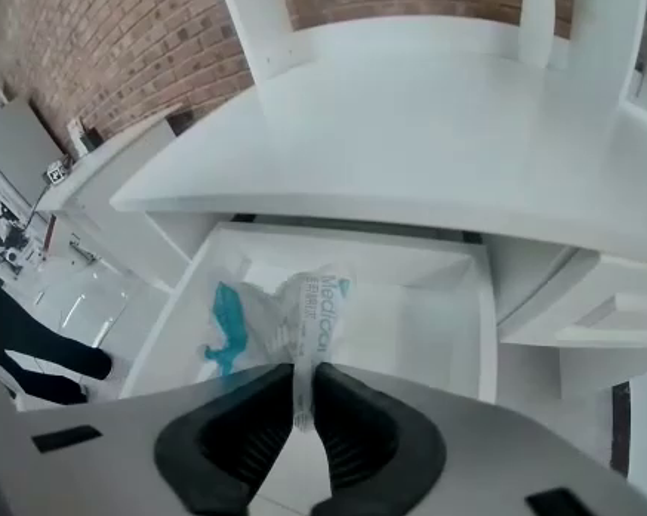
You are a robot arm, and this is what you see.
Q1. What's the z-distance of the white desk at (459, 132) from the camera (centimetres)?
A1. About 15.1 cm.

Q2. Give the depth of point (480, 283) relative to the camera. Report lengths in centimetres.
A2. It's about 18.8 cm away.

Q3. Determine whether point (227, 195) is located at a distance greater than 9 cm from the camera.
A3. Yep.

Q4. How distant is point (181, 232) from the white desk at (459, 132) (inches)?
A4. Best guess: 12.7 in.

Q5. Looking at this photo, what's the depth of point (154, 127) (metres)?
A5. Its depth is about 0.606 m.

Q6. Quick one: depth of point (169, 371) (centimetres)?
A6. I'd say 21.3 cm.

